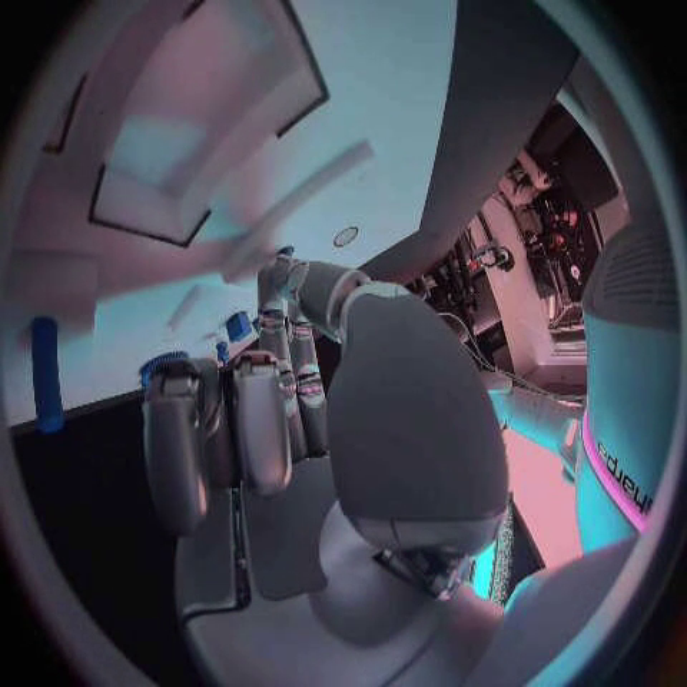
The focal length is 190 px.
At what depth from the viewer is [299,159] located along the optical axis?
72 mm

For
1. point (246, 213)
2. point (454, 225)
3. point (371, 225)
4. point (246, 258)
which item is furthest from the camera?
point (454, 225)

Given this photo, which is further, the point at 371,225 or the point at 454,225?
the point at 454,225

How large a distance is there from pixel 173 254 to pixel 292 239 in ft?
0.247

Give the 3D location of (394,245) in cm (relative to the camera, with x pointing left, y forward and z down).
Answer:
(-7.3, 23.5, -10.3)

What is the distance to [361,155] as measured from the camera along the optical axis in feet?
0.280

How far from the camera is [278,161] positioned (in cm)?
6.6

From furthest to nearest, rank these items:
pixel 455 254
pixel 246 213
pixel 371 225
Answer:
pixel 455 254 > pixel 371 225 > pixel 246 213

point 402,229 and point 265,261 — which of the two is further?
point 402,229

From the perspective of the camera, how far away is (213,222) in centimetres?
7.6

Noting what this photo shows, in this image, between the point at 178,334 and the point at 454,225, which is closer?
the point at 178,334

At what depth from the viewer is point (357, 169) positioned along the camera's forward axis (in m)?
0.094

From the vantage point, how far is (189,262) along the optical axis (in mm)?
87

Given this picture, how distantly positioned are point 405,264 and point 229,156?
0.369 m

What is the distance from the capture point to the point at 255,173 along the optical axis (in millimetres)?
66

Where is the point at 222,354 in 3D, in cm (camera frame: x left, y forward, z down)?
(13.4, 19.7, 1.1)

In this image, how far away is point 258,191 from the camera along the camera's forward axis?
0.075 meters

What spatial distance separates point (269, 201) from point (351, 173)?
0.049 m

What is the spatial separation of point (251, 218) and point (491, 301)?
6.006ft

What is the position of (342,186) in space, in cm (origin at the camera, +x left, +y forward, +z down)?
(-0.2, 10.1, -7.6)

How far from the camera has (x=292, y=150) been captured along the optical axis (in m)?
0.066

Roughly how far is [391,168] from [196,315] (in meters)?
0.175

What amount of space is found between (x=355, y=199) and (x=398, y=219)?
0.077 m
